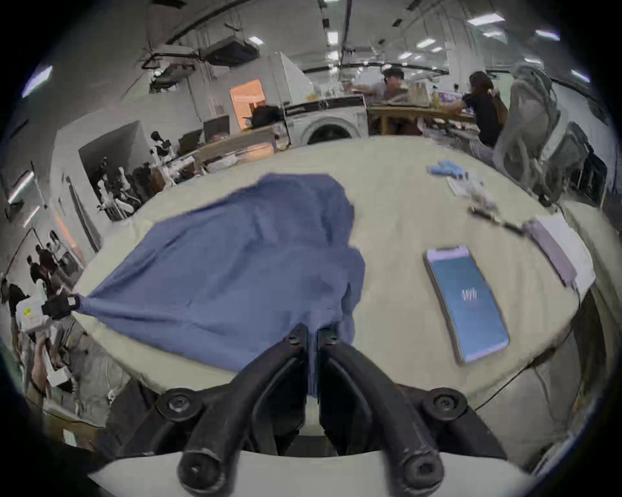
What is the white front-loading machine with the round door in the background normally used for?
It is normally used for washing or drying clothes.
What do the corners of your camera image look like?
Dark, with a rounded black border.
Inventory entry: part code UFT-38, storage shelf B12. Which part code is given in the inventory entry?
UFT-38
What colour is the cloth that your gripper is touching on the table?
The cloth is blue.
Identify whichever of the surface at [206, 101] and the phone at pixel [468, 305] lies farther from the camera.
The surface at [206, 101] is the farther one.
